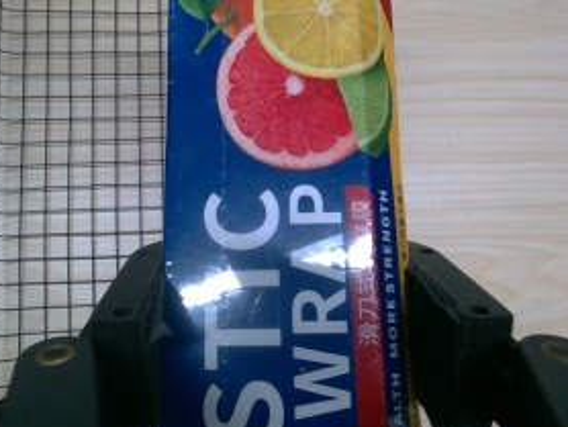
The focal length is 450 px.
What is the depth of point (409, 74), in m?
0.269
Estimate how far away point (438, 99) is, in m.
0.268
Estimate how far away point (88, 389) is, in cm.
6.0
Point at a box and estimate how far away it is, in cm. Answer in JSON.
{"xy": [289, 413], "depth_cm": 7.7}
